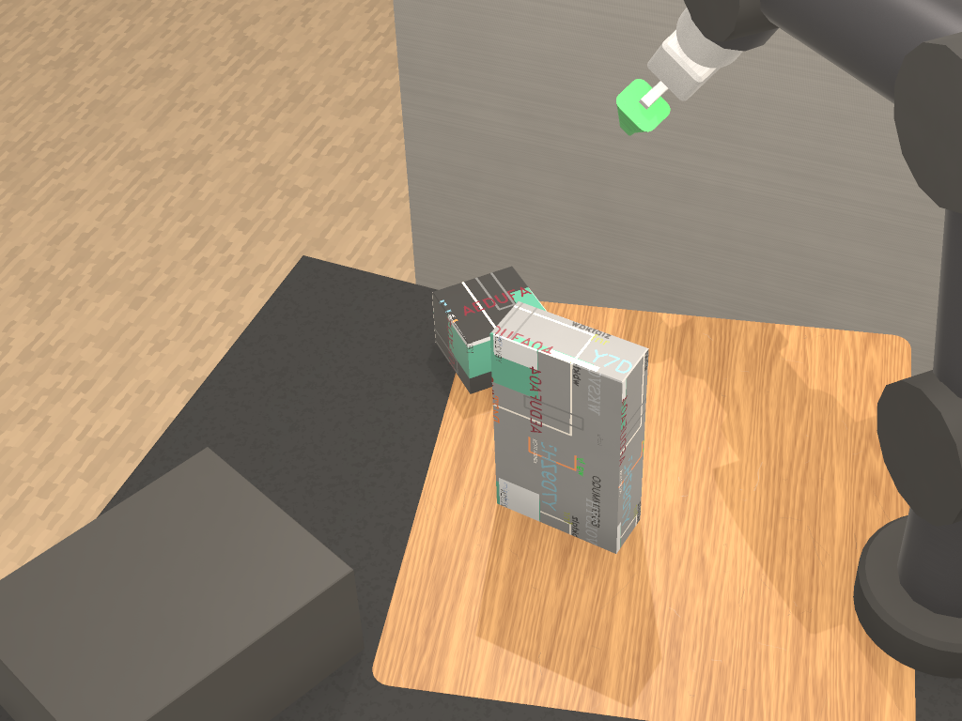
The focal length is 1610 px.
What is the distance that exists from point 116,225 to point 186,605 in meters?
1.957

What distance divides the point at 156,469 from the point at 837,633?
0.504 metres

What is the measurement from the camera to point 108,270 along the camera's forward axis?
108.94 inches

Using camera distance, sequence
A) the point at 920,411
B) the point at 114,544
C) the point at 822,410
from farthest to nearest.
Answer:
the point at 822,410 > the point at 114,544 > the point at 920,411

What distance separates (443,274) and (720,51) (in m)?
0.559

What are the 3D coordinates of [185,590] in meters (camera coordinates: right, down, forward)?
(-0.184, 0.143, 1.007)

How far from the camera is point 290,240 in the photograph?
2810mm

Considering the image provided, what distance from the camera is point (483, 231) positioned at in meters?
1.583

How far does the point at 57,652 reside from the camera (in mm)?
975

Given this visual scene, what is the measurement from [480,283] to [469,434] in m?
0.124

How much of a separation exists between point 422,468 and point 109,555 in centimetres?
25.5

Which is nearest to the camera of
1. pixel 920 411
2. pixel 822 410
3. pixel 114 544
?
pixel 920 411

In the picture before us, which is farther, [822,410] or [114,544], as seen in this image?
[822,410]

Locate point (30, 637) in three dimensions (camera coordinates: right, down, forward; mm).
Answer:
(-274, 169, 984)

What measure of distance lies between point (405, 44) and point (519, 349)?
0.521m

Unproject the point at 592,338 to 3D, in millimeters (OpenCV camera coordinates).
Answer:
(72, -14, 1039)

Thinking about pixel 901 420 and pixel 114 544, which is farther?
pixel 114 544

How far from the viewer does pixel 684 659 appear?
1056 millimetres

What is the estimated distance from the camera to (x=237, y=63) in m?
3.230

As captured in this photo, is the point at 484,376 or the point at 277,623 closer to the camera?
the point at 277,623

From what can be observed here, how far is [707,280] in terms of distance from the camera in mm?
1508

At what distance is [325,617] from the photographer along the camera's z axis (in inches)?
40.11

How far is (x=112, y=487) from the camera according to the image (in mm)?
2397
